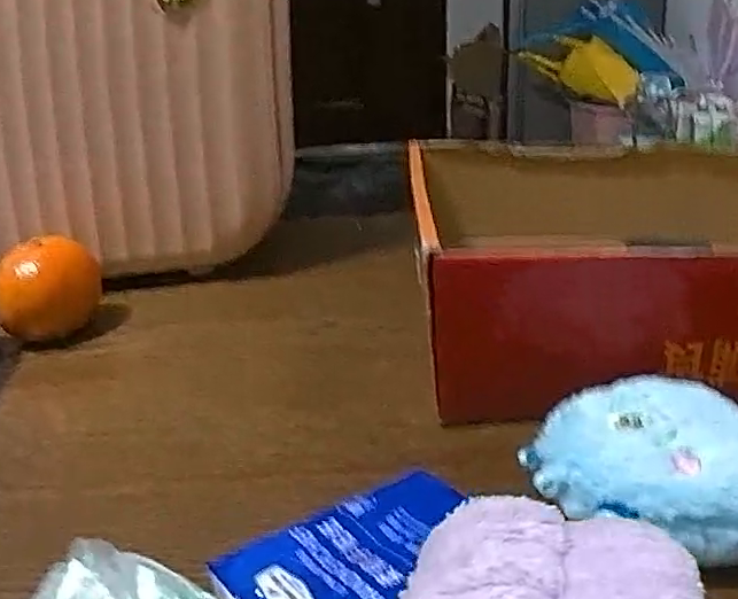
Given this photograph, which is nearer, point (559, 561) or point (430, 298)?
point (559, 561)

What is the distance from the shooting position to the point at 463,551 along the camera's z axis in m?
0.146

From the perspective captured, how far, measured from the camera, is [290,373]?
397mm

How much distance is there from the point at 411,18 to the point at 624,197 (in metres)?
4.420

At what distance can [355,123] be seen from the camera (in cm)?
492.6

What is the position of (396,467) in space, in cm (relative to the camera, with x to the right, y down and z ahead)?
(1.0, 6.1, 31.2)

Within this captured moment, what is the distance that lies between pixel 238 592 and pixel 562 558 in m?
0.102

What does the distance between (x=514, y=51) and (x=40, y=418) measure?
2731 mm

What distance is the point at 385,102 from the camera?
4.874 metres

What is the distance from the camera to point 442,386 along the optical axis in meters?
0.329

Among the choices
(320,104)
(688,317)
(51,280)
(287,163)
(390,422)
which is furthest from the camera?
(320,104)

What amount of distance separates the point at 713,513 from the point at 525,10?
2.953 m

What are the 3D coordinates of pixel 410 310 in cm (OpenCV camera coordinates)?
(2.2, 0.6, 45.8)

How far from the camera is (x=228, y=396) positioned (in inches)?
14.98

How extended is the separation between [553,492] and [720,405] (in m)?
0.067

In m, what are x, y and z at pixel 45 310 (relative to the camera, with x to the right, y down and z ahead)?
(-0.177, -0.001, 0.448)

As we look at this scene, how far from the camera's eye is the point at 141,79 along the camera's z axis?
48.1 centimetres

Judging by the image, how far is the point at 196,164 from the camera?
49.9 cm

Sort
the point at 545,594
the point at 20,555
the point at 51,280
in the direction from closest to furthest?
the point at 545,594 → the point at 20,555 → the point at 51,280

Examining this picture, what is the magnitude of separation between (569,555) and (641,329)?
0.190 meters

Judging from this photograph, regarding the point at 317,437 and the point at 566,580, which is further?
the point at 317,437

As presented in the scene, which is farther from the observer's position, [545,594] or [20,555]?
[20,555]

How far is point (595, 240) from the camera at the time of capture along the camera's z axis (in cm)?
53.9
